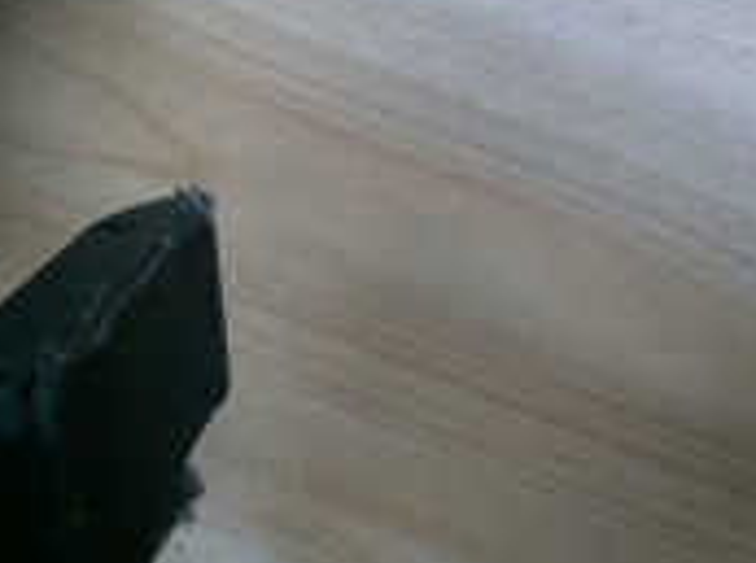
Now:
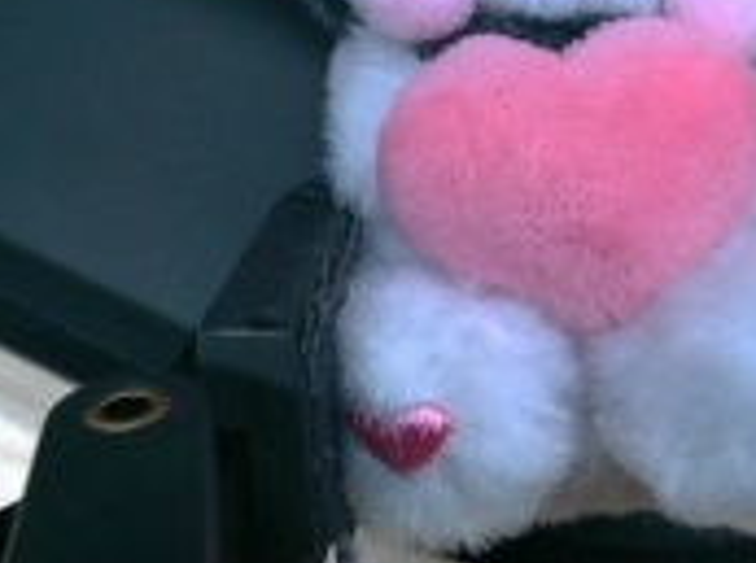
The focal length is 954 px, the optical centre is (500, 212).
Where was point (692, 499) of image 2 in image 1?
out of view
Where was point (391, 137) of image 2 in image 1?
moved
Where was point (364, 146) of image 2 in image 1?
out of view
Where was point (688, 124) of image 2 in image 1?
out of view
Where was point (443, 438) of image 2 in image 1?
out of view
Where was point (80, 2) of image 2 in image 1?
out of view
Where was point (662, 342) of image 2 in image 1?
out of view
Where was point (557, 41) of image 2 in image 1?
out of view
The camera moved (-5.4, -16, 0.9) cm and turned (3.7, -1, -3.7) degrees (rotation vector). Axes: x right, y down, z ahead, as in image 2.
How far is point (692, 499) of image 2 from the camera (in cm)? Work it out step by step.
Same point in image 1: out of view, so can't triangulate
Depth by eye ≈ 6.8 cm
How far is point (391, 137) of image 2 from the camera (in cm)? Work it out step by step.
Same point in image 1: it moved, so can't triangulate
Depth by eye ≈ 6.7 cm
